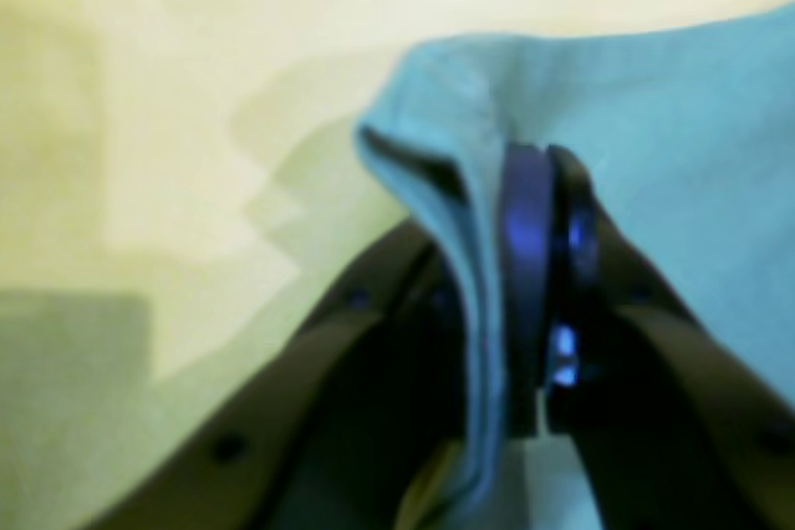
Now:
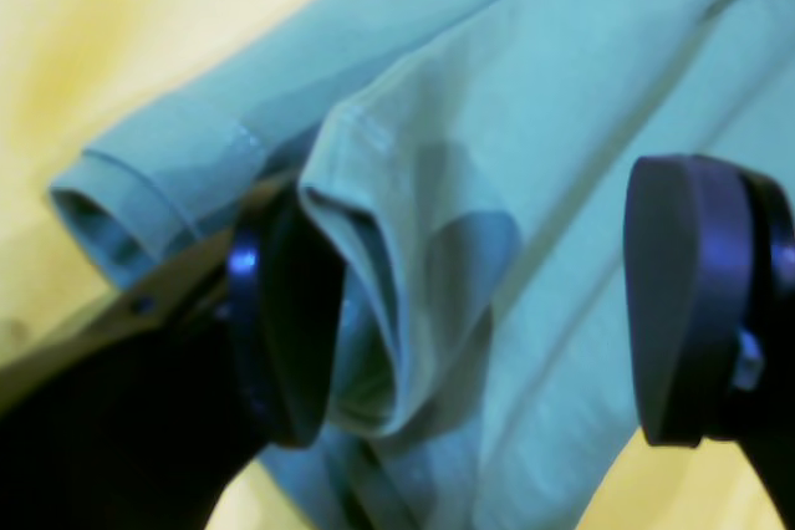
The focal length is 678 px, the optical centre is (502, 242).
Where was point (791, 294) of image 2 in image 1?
on the gripper
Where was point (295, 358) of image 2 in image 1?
on the gripper
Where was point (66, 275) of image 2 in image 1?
hidden
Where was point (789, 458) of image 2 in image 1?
on the gripper
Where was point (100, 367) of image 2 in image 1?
on the gripper
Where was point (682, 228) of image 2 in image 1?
on the gripper
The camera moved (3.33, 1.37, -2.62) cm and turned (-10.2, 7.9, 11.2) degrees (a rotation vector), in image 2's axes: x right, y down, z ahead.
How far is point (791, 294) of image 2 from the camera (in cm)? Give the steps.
In image 1: it moves with the camera, so can't triangulate
Depth ≈ 8.1 cm
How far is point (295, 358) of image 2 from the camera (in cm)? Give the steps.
In image 1: it moves with the camera, so can't triangulate
Depth ≈ 9.1 cm
